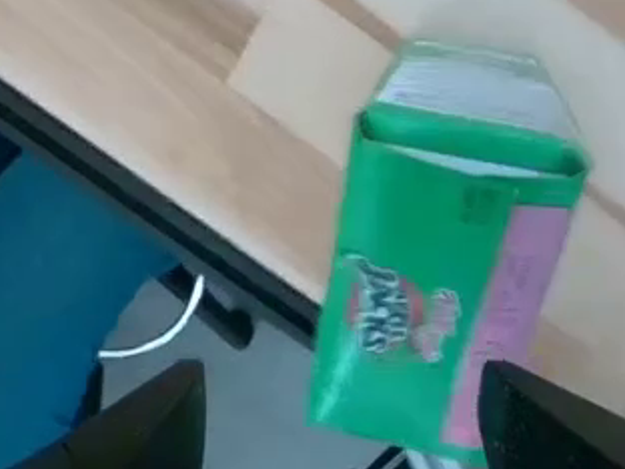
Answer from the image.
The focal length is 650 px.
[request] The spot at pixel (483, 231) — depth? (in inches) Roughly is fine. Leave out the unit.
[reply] 5
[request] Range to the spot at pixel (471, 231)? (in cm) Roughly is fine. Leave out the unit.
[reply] 12
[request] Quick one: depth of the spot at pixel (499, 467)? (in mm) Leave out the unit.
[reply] 95
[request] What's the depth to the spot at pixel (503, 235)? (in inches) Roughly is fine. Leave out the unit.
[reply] 5
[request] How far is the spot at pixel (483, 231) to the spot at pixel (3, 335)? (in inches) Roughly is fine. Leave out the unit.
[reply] 16
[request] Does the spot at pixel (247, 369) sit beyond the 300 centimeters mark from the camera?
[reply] No
